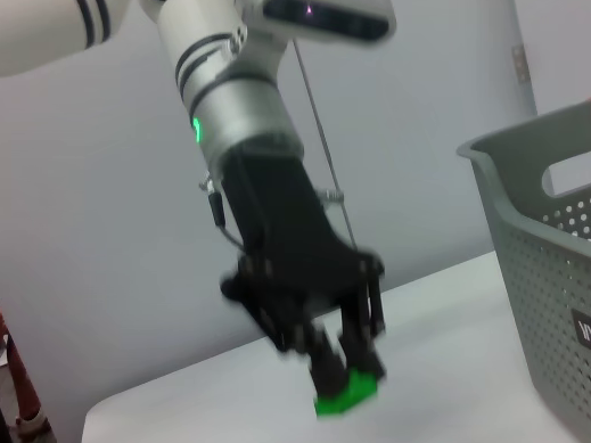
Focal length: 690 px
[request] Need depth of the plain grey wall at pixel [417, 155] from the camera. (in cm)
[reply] 84.0 centimeters.
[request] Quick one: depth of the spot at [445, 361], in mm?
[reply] 610 millimeters.
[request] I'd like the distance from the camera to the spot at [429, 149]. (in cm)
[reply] 84.1 centimeters.
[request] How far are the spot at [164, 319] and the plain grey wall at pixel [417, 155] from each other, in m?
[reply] 0.362 meters.
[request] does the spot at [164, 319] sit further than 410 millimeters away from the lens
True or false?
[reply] True.
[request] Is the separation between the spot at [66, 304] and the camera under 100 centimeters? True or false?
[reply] True.
